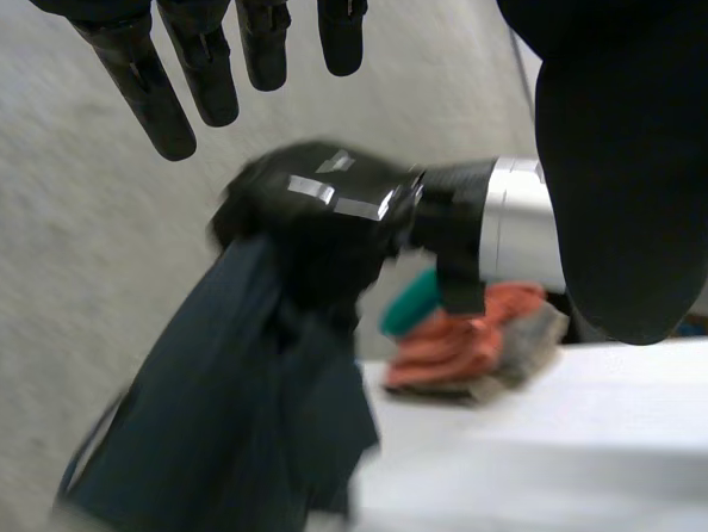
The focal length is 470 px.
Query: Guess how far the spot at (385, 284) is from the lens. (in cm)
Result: 120.1
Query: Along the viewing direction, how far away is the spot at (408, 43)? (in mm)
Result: 1541
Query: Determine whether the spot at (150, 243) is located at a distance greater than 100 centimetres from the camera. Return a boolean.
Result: False
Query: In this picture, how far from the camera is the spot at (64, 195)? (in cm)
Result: 64.1
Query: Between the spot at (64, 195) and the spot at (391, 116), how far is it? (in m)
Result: 0.952
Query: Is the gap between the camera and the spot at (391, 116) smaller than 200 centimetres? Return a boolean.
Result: True
